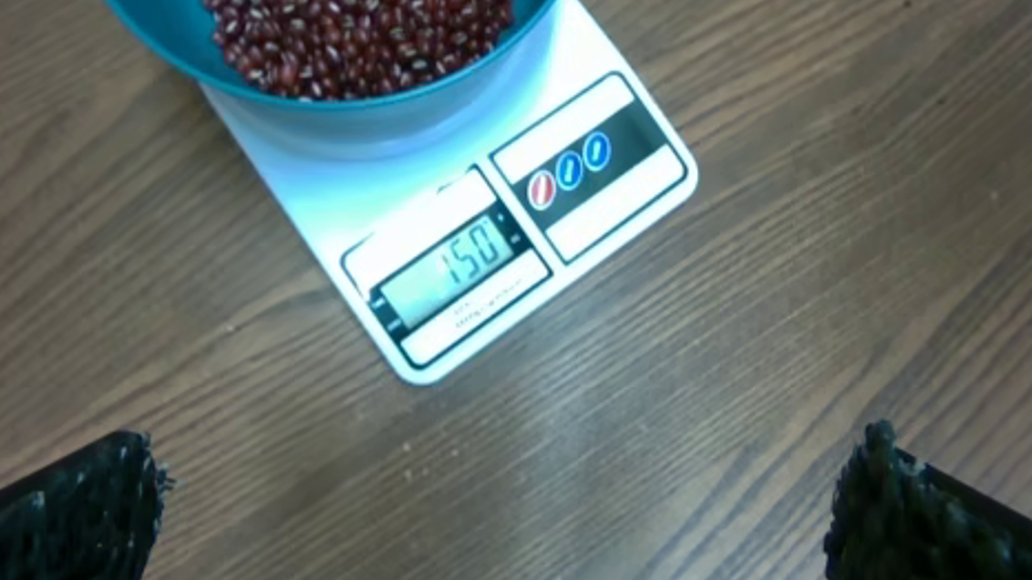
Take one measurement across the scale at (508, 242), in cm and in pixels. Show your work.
True size ≈ 15.2 cm
Edge pixels: (308, 243), (608, 39)
Size in pixels = √((608 - 308)² + (243 - 39)²) = 363 px
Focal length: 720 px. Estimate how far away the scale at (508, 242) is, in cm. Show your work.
Depth = focal length · true size / size in pixels = 720 · 15.2 / 363 = 30.1 cm
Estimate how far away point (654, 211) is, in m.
0.305
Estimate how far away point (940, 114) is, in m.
0.337
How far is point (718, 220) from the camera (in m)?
0.321
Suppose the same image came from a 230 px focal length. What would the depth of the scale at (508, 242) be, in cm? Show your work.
Depth = focal length · true size / size in pixels = 230 · 15.2 / 363 = 9.6 cm
